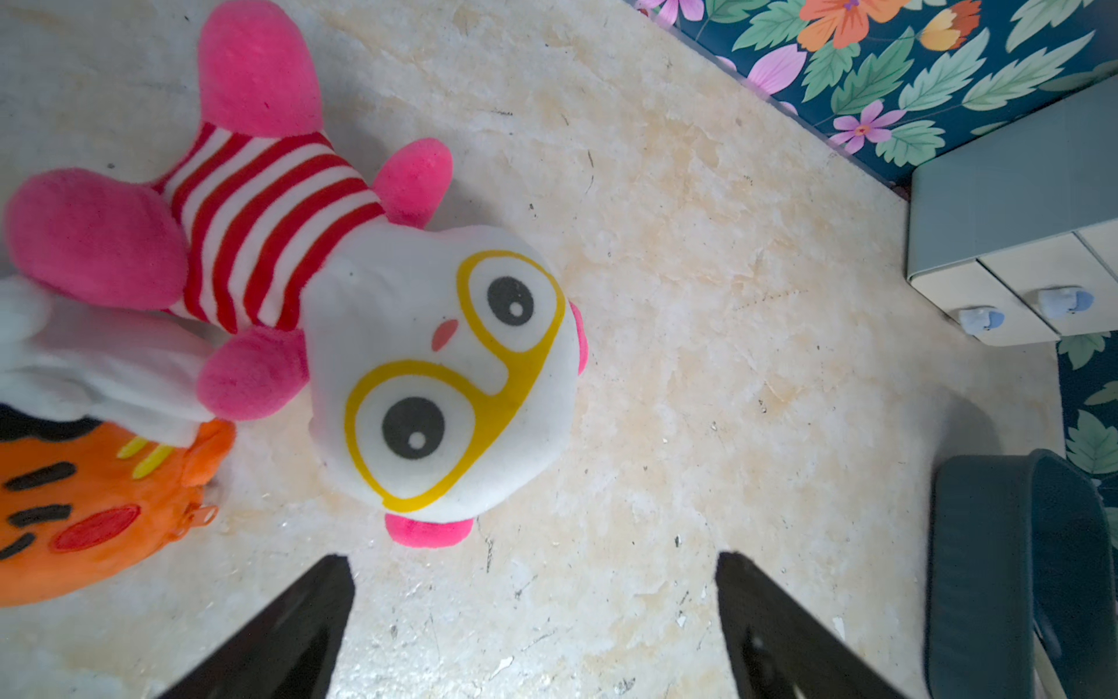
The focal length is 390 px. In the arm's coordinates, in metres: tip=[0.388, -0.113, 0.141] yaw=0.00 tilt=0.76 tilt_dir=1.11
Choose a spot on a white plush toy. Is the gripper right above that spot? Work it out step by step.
White plush toy: at (441, 363)
Going straight down, the gripper lands at: (475, 520)
Gap right in the image ≈ -0.019 m
Gap up in the image ≈ 0.054 m
Image right, in the arm's axes = (cos(yaw), sin(yaw)) = (cos(0.00), sin(0.00)) = (1.000, 0.000)
Image up, in the arm's axes = (-sin(yaw), cos(yaw)) = (0.000, 1.000)
Move = gap right × image right + gap up × image up = -0.019 × (1.000, 0.000) + 0.054 × (0.000, 1.000) = (-0.019, 0.054) m
Target = tip + move = (0.388, -0.113) + (-0.019, 0.054) = (0.369, -0.059) m
Distance to move = √((-0.019)² + 0.054²) = 0.057 m
Lined up (within 0.02 m)? 0.057 ≥ 0.02, so no
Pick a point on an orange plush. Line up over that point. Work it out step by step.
Orange plush: at (90, 514)
Going straight down, the gripper lands at: (475, 520)
Gap right in the image ≈ -0.120 m
Gap up in the image ≈ 0.009 m
Image right, in the arm's axes = (cos(yaw), sin(yaw)) = (cos(0.00), sin(0.00)) = (1.000, 0.000)
Image up, in the arm's axes = (-sin(yaw), cos(yaw)) = (0.000, 1.000)
Move = gap right × image right + gap up × image up = -0.120 × (1.000, 0.000) + 0.009 × (0.000, 1.000) = (-0.120, 0.009) m
Target = tip + move = (0.388, -0.113) + (-0.120, 0.009) = (0.268, -0.104) m
Distance to move = √((-0.120)² + 0.009²) = 0.120 m
Lined up before moving (within 0.02 m)? 0.120 ≥ 0.02, so no
